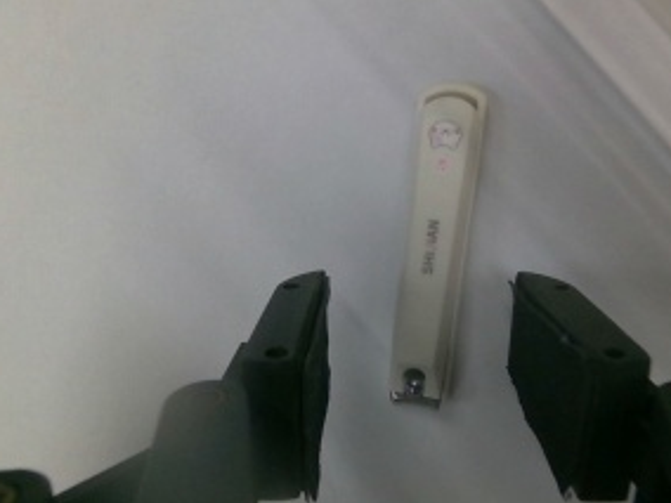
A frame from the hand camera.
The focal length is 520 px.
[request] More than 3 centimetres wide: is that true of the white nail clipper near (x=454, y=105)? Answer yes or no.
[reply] No.
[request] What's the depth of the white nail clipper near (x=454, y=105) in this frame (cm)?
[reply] 11.7 centimetres.
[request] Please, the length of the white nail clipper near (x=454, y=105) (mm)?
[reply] 72 millimetres.
